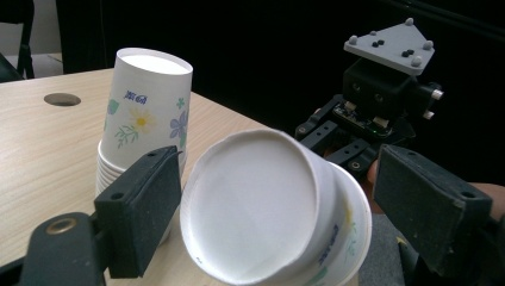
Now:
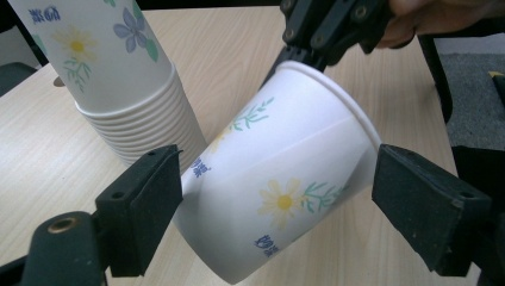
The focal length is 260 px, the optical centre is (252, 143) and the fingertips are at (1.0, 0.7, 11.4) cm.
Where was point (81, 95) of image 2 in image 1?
[114, 149]
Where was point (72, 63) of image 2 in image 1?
[128, 129]
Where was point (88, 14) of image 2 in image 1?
[163, 108]
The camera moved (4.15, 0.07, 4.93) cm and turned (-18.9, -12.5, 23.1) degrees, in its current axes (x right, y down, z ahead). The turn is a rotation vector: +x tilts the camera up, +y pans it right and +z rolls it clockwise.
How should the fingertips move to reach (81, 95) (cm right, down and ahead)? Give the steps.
In image 1: (114, 149)
Lens distortion: small
Without the rotation = (114, 149) rotated by (18.9, 12.5, -23.1) degrees = (173, 106)
Parallax in x = 173 − 81 = 92 px
Pixels from centre = 173 − 252 = -79 px
Depth = (focal length × move right − pixels from centre × move ahead) ÷ parallax = (260 × 4.15 − (-79) × 4.93) ÷ 92 = (1079 − (-389.47)) ÷ 92 = 1468.47 ÷ 92 = 16.0 cm
Right of the camera ≈ -10.7 cm
Down from the camera ≈ -3.0 cm
Offset = (right, down, depth) − fingertips = (-10.7, -3.0, 16.0) − (1.0, 0.7, 11.4) = (-11.7, -3.7, 4.6) cm
Would closing now pinch that exact spot? no
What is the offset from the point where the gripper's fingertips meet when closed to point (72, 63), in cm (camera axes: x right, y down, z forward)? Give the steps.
In image 1: (128, 129)
Lens distortion: small
Without the rotation = (128, 129) rotated by (18.9, 12.5, -23.1) degrees = (175, 84)
Parallax in x = 175 − 72 = 103 px
Pixels from centre = 175 − 252 = -77 px
Depth = (focal length × move right − pixels from centre × move ahead) ÷ parallax = (260 × 4.15 − (-77) × 4.93) ÷ 103 = (1079 − (-379.61)) ÷ 103 = 1458.61 ÷ 103 = 14.2 cm
Right of the camera ≈ -10.0 cm
Down from the camera ≈ -4.4 cm
Offset = (right, down, depth) − fingertips = (-10.0, -4.4, 14.2) − (1.0, 0.7, 11.4) = (-11.0, -5.1, 2.8) cm
Would closing now pinch that exact spot? no
